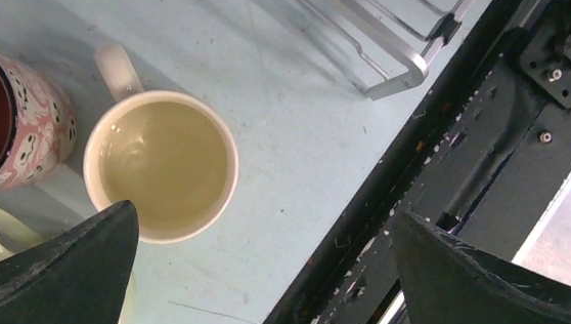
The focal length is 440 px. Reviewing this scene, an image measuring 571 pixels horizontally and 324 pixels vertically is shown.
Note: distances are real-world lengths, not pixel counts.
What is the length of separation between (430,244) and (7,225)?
0.893ft

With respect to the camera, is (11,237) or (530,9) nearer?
(11,237)

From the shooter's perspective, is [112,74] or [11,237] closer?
[112,74]

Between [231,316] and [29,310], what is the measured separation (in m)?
0.29

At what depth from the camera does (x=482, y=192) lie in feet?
1.27

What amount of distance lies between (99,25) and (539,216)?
0.40 m

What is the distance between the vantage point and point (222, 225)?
0.35m

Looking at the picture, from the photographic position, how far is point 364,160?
1.213ft

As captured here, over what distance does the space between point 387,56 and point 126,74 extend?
0.21m

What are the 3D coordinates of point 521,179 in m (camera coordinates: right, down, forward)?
(0.207, 0.016, 0.392)

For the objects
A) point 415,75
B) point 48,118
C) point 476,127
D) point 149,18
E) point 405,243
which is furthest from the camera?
point 476,127

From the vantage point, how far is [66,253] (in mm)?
98

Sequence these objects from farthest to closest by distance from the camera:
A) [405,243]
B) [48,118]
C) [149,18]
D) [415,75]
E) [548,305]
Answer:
[149,18], [415,75], [48,118], [405,243], [548,305]

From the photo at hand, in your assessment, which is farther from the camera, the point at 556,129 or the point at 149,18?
the point at 556,129

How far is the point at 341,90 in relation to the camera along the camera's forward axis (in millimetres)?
364

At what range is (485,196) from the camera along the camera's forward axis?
0.39 meters

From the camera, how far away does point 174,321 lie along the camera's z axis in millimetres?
342

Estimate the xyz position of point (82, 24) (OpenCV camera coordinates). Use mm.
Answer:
(-152, -103, 323)

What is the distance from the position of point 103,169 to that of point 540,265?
38.0 centimetres

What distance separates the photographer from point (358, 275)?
369 mm

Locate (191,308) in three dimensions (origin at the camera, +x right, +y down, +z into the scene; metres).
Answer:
(-0.075, 0.116, 0.345)

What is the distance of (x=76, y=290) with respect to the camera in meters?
0.10

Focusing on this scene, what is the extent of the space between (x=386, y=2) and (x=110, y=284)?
0.33m
